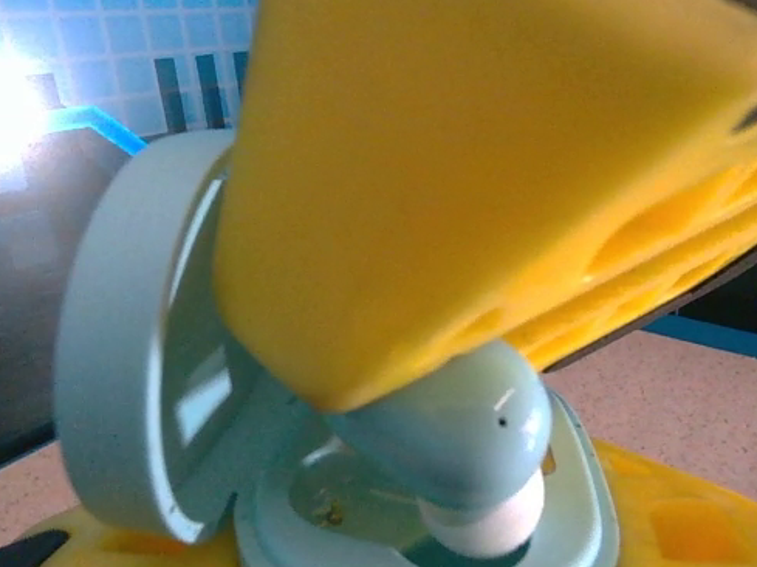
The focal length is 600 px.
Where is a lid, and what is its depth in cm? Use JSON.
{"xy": [152, 377], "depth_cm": 4.4}
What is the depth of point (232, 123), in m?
0.62
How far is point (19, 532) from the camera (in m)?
0.41
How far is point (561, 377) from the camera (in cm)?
55.0
